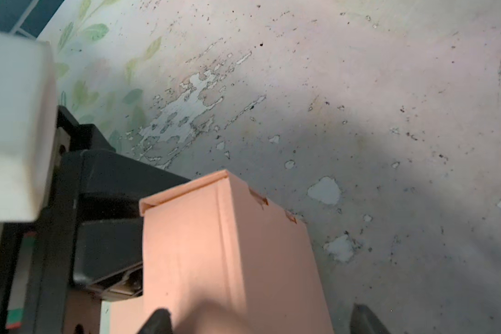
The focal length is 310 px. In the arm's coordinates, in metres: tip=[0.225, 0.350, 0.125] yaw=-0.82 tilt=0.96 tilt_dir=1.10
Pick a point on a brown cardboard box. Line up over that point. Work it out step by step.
Brown cardboard box: at (231, 273)
Spot straight below the gripper: (252, 323)
Gap right in the picture ≈ -0.005 m
Gap up in the picture ≈ 0.013 m
Picture right, in the arm's axes = (cos(yaw), sin(yaw)) = (cos(-0.82), sin(-0.82)) = (0.682, -0.731)
Picture up, in the arm's axes = (-sin(yaw), cos(yaw)) = (0.731, 0.682)
Move = gap right · picture right + gap up · picture up = -0.005 · (0.682, -0.731) + 0.013 · (0.731, 0.682) = (0.006, 0.013) m
Target = tip + move = (0.225, 0.350) + (0.006, 0.013) = (0.231, 0.363) m
Length of the move = √(0.006² + 0.013²) = 0.014 m
Already lined up (within 0.02 m)? 0.014 < 0.02, so yes
